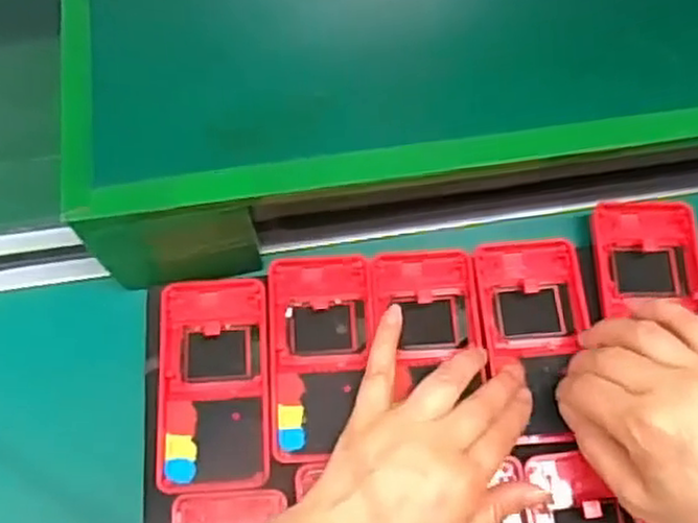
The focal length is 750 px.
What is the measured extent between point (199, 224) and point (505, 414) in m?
0.20

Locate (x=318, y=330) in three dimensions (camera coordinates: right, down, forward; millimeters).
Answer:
(-19, 42, 459)

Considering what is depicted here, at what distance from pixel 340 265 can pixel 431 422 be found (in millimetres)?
133

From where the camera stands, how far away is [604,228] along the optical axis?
1.560ft

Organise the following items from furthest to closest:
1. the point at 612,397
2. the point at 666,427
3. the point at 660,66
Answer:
the point at 660,66 → the point at 612,397 → the point at 666,427

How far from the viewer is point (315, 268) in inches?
18.70

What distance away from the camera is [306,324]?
46.1 centimetres

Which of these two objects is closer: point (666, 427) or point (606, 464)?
point (666, 427)

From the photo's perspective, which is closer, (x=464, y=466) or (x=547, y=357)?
(x=464, y=466)

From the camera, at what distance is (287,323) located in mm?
459

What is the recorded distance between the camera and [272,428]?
426 mm

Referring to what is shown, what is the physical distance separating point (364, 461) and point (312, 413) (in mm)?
64

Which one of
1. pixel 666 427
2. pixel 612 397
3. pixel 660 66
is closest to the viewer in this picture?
pixel 666 427

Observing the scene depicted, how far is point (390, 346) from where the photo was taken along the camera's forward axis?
41.0cm

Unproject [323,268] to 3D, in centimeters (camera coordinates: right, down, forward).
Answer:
(-1.6, 0.5, 47.4)

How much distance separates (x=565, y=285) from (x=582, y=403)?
97mm

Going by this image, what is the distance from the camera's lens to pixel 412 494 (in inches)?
14.08

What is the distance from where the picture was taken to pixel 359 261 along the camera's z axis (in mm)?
462

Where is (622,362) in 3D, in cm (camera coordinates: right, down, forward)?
(13.9, 5.2, 38.4)

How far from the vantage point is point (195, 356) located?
449 millimetres

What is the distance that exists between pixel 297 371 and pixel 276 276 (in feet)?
0.20

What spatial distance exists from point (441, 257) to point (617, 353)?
0.408ft
